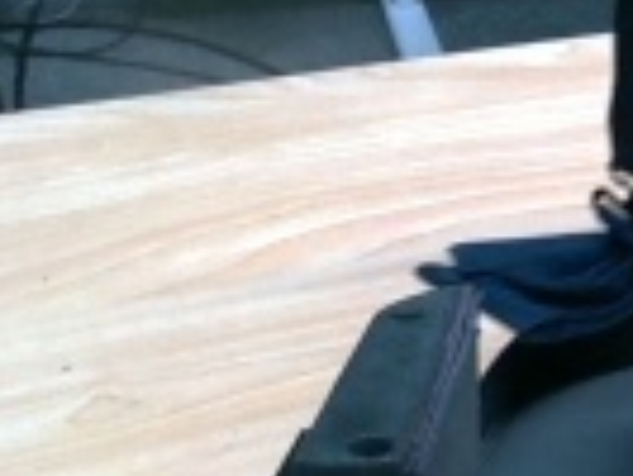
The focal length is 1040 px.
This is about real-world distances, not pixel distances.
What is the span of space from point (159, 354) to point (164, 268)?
0.139ft

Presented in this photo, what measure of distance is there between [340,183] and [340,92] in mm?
65

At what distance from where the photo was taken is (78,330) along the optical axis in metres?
0.38

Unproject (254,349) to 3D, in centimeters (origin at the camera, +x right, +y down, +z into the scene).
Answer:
(-1.9, 3.8, 36.6)

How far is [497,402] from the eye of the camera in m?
0.32

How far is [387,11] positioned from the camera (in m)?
1.71

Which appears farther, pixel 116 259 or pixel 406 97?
pixel 406 97

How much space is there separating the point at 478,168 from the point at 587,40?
0.12 meters

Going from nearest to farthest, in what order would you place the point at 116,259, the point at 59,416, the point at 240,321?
the point at 59,416 → the point at 240,321 → the point at 116,259

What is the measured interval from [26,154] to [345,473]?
408 millimetres

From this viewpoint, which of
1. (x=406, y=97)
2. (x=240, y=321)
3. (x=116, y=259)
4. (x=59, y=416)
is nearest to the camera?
(x=59, y=416)

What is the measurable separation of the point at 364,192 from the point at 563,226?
8.1cm

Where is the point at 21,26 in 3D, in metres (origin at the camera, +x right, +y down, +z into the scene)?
(-0.439, -0.326, 1.797)

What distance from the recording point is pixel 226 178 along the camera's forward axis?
43.8 cm

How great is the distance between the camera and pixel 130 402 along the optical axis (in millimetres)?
353

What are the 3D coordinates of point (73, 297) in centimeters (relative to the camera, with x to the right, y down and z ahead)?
(-8.2, 2.2, 39.3)

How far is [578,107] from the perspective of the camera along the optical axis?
45.9 centimetres

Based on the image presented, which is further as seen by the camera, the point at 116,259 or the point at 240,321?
the point at 116,259

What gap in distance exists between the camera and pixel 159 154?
1.491ft

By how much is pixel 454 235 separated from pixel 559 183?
54mm

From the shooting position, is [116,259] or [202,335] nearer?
[202,335]

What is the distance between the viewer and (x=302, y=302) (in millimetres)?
381

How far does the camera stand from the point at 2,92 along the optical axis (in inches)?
65.24
